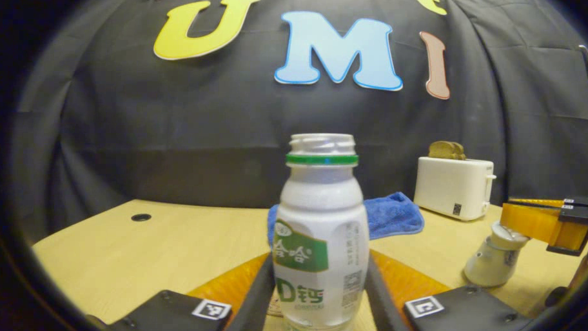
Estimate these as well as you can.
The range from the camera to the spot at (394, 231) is 369 millimetres.
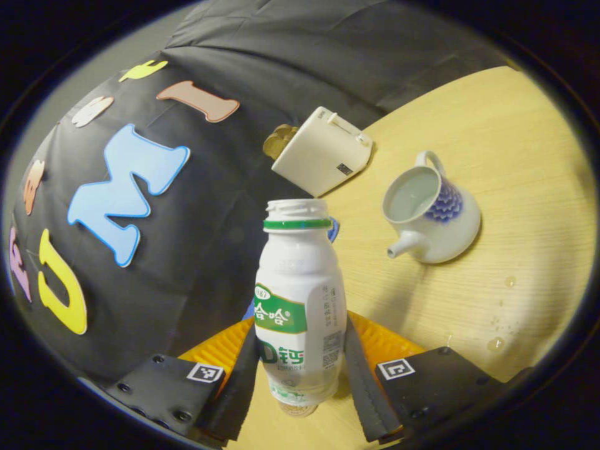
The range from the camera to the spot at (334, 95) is 525 millimetres.
